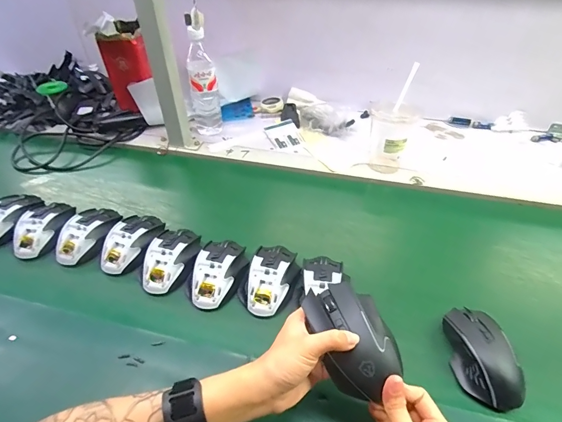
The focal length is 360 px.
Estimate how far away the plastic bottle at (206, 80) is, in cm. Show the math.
Edge pixels: (191, 25), (205, 135)
True span ≈ 23.9 cm
Apparent span = √((205 - 191)² + (135 - 25)²) = 111 px
Distance from the camera = focal length × true span / apparent span = 360 × 23.9 / 111 = 77.5 cm
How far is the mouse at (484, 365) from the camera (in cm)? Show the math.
Edge pixels: (458, 308), (507, 411)
True span ≈ 13.5 cm
Apparent span = √((507 - 458)² + (411 - 308)²) = 114 px
Distance from the camera = focal length × true span / apparent span = 360 × 13.5 / 114 = 42.6 cm
